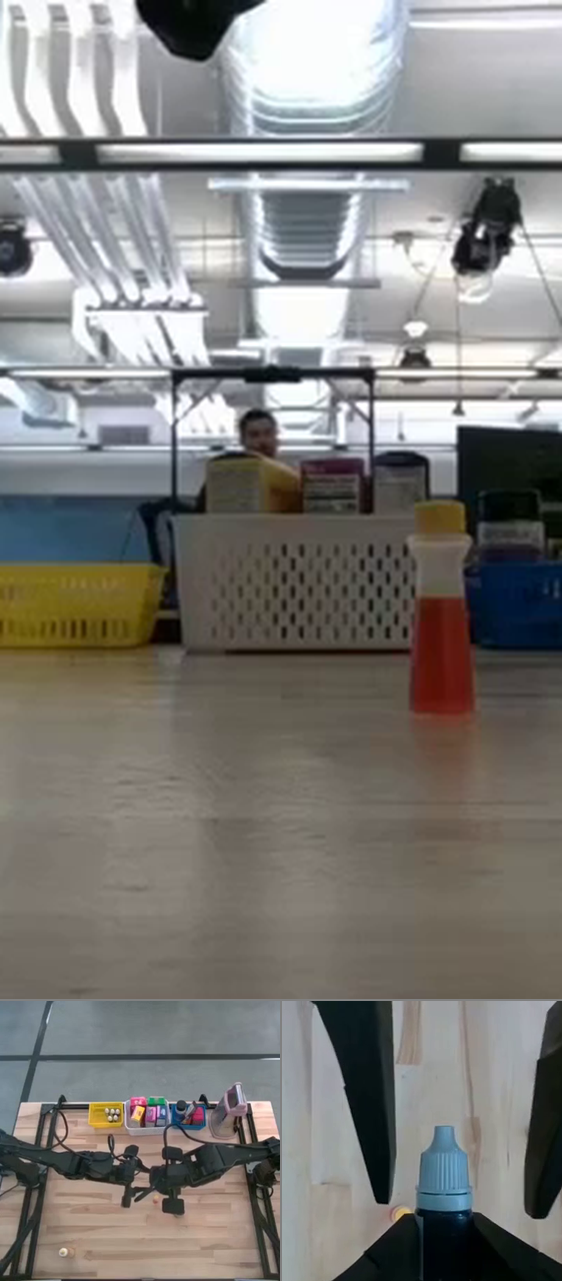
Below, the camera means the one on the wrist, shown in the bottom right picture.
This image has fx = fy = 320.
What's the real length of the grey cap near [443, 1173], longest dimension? roughly 26 mm
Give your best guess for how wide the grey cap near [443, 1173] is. roughly 14 mm
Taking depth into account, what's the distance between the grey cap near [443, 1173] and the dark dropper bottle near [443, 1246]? roughly 21 mm
